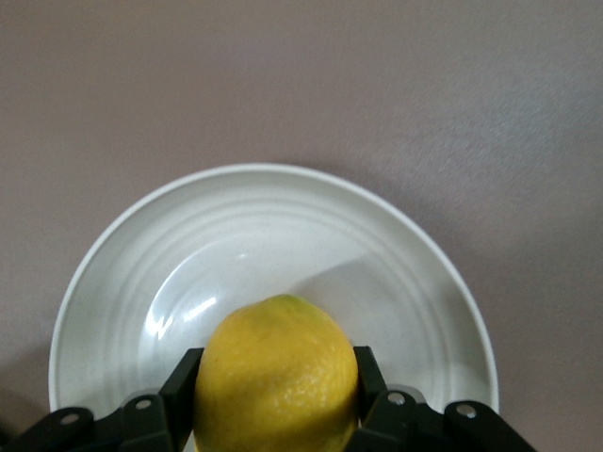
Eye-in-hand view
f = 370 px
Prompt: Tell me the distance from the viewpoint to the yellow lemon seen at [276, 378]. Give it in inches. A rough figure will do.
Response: 4 in

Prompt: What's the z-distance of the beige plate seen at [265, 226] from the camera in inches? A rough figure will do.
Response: 7 in

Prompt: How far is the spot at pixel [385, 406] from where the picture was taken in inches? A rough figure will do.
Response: 4 in

